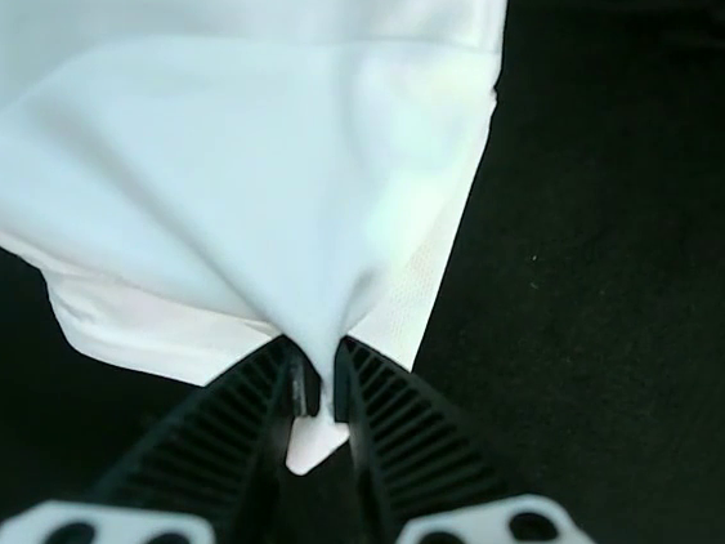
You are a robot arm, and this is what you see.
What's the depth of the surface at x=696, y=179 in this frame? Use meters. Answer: 0.167 m
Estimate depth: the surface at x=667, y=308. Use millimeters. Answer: 183 mm
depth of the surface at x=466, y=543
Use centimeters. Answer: 7.4 cm
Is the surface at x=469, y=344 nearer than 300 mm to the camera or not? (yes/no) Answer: Yes
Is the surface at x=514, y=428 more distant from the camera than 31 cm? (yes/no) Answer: No
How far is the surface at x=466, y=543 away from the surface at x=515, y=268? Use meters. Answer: 0.116 m
